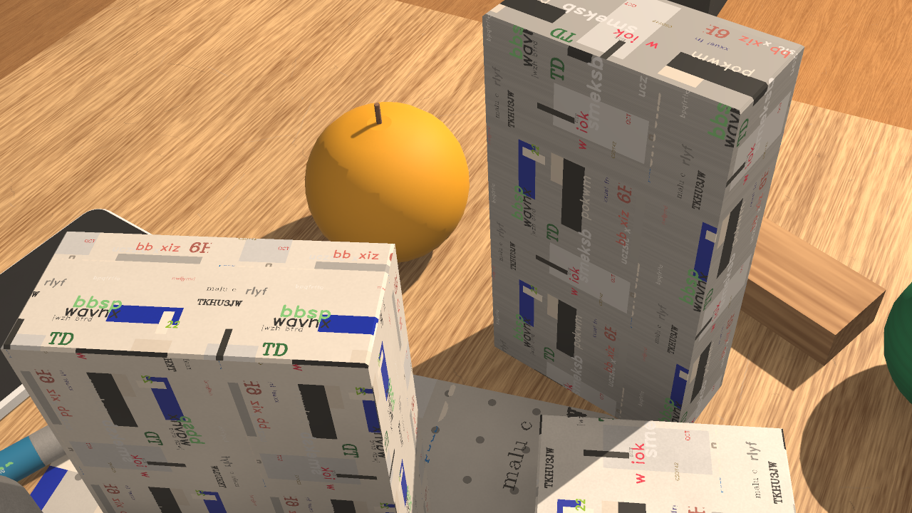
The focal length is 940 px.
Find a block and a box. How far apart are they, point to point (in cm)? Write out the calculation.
Block: pixel (807, 294), depth: about 40.6 cm
Box: pixel (628, 192), depth: about 30.6 cm
Difference in the image plane: about 10.2 cm
Depth difference = 40.6 - 30.6 = 10.0 cm
Total distance = sqrt(difference in the image plane^2 + depth difference^2) = sqrt(10.2^2 + 10.0^2) = 14.3 cm
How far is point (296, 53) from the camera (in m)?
0.595
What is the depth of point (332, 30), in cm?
61.2
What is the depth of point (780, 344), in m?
0.414
